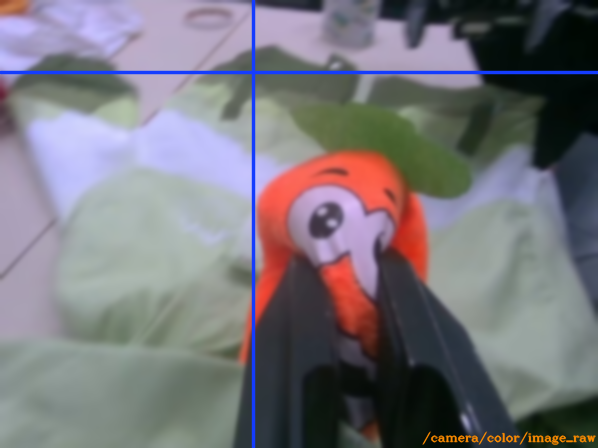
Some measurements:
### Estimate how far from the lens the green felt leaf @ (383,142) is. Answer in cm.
about 10.2 cm

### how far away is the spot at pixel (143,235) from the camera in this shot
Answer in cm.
about 24.7 cm

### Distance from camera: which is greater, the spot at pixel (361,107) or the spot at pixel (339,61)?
the spot at pixel (339,61)

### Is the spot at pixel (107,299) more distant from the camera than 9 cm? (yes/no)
yes

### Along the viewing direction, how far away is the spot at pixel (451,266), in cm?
about 23.8 cm

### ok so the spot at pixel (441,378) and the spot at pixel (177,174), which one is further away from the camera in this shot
the spot at pixel (177,174)

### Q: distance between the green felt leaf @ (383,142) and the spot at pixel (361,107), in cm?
about 1.2 cm

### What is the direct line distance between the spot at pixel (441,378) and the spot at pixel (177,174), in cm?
about 28.8 cm

